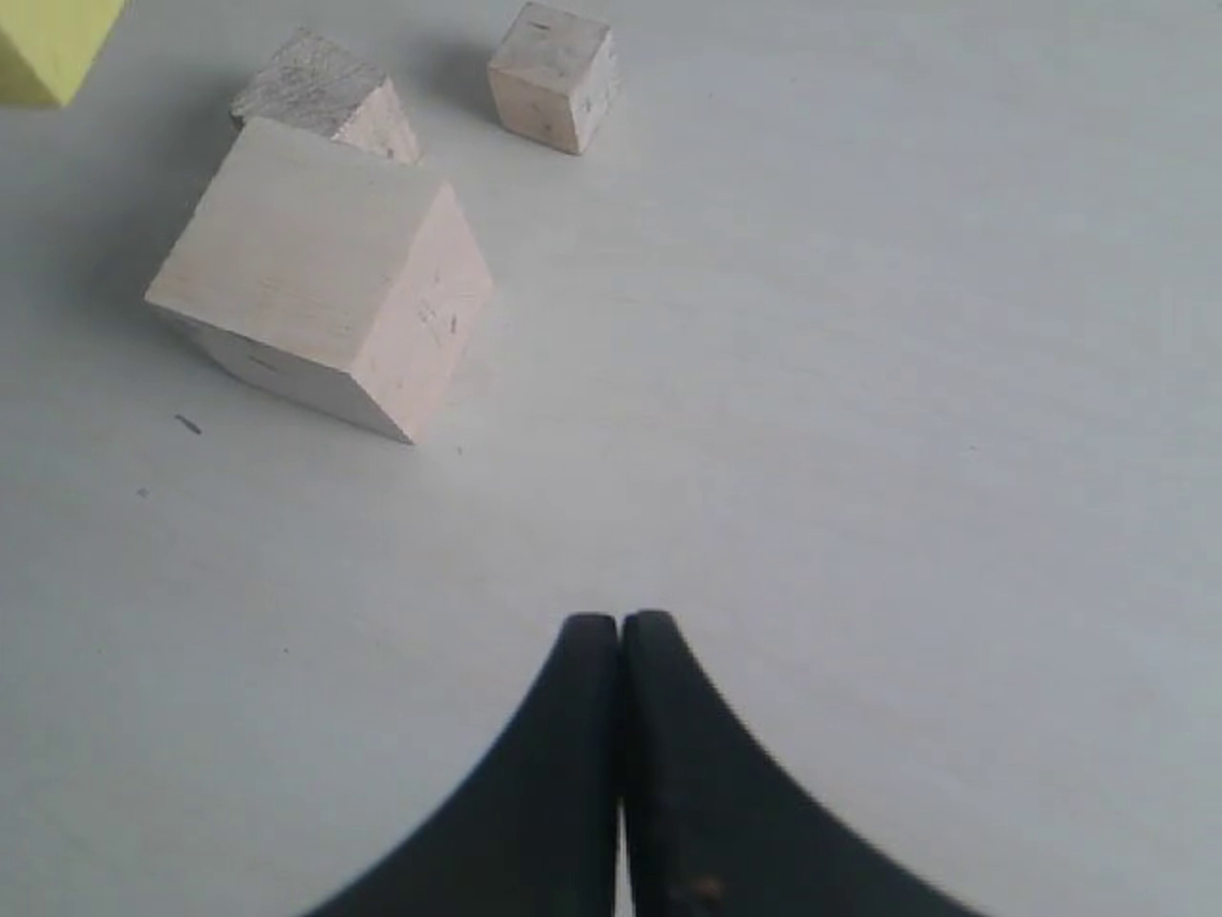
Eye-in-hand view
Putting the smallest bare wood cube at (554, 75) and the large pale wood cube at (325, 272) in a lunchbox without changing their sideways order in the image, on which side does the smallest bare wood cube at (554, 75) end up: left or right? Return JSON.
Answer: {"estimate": "right"}
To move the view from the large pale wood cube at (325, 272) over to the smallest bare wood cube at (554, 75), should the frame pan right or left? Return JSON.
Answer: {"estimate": "right"}
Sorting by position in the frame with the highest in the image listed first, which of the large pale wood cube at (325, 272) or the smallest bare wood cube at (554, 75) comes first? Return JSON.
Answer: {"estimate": "the smallest bare wood cube"}
